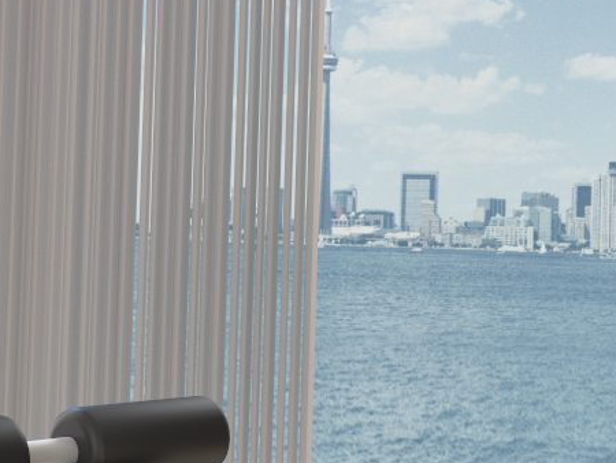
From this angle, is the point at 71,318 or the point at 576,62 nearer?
the point at 71,318

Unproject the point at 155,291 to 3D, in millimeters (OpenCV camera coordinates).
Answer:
(-328, 128, 2605)

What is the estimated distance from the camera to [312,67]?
107 inches

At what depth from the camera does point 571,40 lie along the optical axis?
31.3 m

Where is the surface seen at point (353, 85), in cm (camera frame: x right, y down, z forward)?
(122, -390, 3243)

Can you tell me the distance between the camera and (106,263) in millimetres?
2606

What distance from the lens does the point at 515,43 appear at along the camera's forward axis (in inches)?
1243

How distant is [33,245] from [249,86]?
58 centimetres

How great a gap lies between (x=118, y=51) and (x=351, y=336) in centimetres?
2993

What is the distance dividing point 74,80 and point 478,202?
29.6 meters

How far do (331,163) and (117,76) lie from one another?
98.4ft

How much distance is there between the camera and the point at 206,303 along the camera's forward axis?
264cm

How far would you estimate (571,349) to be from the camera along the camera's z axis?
3112cm

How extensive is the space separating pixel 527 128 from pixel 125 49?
97.1ft

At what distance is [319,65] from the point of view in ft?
8.95

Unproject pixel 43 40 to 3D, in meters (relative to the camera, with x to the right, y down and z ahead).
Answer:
(-0.55, -0.40, 2.52)

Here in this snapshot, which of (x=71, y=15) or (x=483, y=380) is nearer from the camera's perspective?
(x=71, y=15)

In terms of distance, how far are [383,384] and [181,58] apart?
98.0 feet

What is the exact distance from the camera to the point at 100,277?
101 inches

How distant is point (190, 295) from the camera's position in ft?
8.60

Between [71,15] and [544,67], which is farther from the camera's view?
[544,67]
